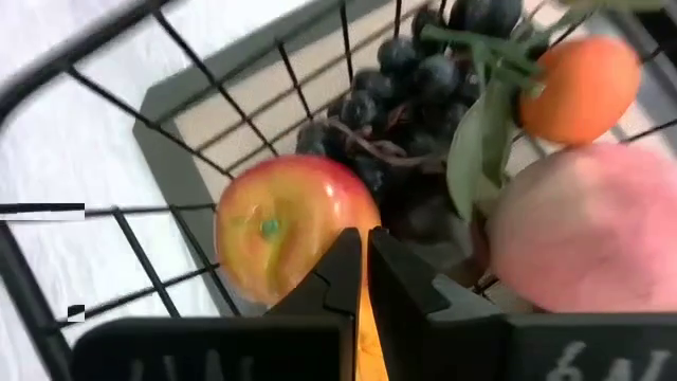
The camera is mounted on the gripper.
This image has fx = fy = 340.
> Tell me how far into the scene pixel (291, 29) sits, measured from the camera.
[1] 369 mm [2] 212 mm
2
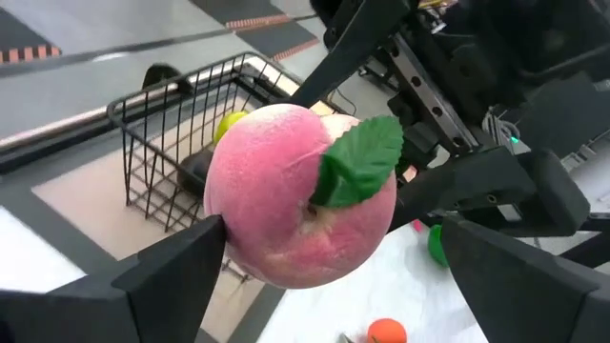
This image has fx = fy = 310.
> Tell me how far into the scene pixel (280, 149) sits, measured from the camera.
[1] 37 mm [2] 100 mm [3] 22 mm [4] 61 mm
2
